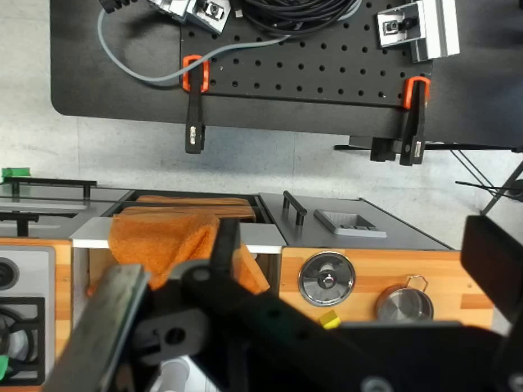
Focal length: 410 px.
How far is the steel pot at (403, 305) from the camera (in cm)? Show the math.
Physical span ≈ 9.9 cm
Edge pixels: (375, 303), (427, 296)
Span in the image = √((427 − 375)² + (303 − 296)²) = 52 px
Distance from the camera = focal length × physical span / span in the image = 410 × 9.9 / 52 = 78.1 cm
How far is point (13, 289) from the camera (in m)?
0.660
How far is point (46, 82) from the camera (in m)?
1.261
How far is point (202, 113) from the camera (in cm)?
52.7
